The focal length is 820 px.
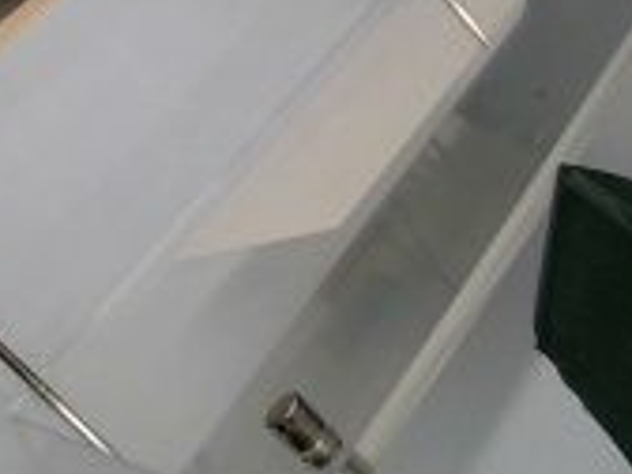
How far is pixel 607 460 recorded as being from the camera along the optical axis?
0.937 ft

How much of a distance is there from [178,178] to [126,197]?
1.12 inches

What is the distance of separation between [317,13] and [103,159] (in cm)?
14.9

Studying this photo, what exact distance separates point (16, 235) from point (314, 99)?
165 mm

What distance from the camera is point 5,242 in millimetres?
397

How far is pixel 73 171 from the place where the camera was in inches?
16.58

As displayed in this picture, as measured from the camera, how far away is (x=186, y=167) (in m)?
0.41

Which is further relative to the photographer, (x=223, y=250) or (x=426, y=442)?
(x=223, y=250)

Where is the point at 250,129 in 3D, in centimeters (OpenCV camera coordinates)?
(-3.4, -5.5, 41.5)

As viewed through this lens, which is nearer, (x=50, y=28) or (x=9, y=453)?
(x=9, y=453)

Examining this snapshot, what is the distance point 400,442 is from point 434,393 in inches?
0.87

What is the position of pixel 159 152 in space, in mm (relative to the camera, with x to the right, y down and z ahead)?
(-81, -44, 418)

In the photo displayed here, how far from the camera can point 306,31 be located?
458mm

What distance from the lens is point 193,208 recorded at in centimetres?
38.6

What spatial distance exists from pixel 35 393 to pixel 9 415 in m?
0.01

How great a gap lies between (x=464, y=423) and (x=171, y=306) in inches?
4.98

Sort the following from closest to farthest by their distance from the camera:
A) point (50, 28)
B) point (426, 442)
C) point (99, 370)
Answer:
1. point (426, 442)
2. point (99, 370)
3. point (50, 28)

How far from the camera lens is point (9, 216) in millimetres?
408

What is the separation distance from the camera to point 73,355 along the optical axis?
0.34 meters

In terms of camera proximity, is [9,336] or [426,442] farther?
[9,336]

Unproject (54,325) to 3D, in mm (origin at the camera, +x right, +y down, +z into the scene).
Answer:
(-117, 40, 357)

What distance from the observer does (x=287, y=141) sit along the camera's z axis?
0.39 m

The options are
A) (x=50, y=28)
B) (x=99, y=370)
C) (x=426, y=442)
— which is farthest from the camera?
(x=50, y=28)
